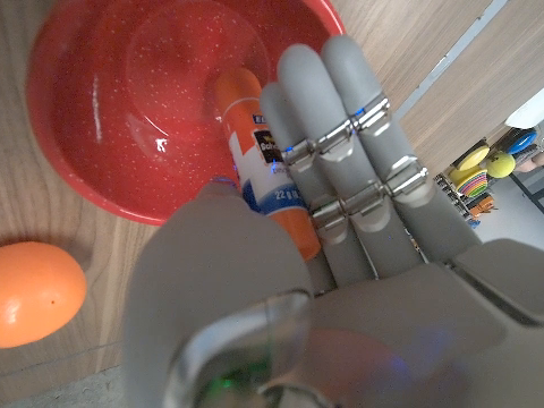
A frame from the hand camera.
The front-to-back separation from the red bowl @ 102,126 back to the orange @ 16,296 is 40 millimetres.
In camera coordinates, the spot at pixel 498,226 has a depth of 1689 millimetres.
Seen from the camera, the spot at pixel 25,122 lies at a depth of 161 millimetres.
Out of the spot at pixel 125,57 and the spot at pixel 211,161, closest to the camera is the spot at pixel 125,57.
As the crow flies, the orange @ 16,296 to the red bowl @ 102,126 is 139 millimetres.
The spot at pixel 25,122 and the spot at pixel 139,167 are 59 millimetres apart.
